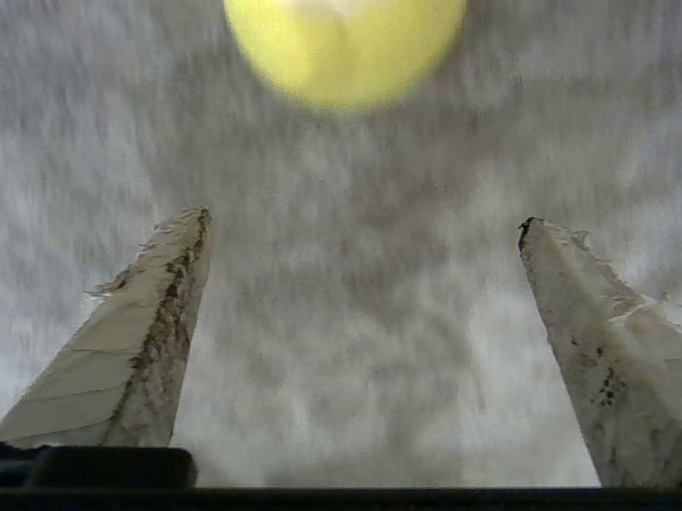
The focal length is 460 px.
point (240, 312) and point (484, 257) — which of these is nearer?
point (484, 257)

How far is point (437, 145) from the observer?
187mm

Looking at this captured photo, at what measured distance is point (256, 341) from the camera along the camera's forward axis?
0.269m

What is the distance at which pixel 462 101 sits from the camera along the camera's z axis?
0.176 metres

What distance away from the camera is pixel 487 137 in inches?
7.21

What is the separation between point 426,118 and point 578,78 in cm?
5.5

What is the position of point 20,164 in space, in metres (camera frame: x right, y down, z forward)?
(-0.156, -0.044, 0.216)

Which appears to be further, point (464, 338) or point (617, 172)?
point (464, 338)

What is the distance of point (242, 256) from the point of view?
0.763 feet

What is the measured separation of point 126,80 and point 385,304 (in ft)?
0.520

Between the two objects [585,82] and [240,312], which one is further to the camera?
[240,312]

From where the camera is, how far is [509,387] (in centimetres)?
26.6

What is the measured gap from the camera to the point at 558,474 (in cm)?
31.1

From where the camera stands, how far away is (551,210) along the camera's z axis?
0.198 metres

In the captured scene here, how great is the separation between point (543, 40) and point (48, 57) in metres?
0.193

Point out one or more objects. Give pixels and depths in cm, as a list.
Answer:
- ball (345, 46): 12.2 cm

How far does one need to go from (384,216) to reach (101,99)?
0.133 meters

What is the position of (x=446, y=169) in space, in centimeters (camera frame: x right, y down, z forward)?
(4.4, -3.6, 19.3)
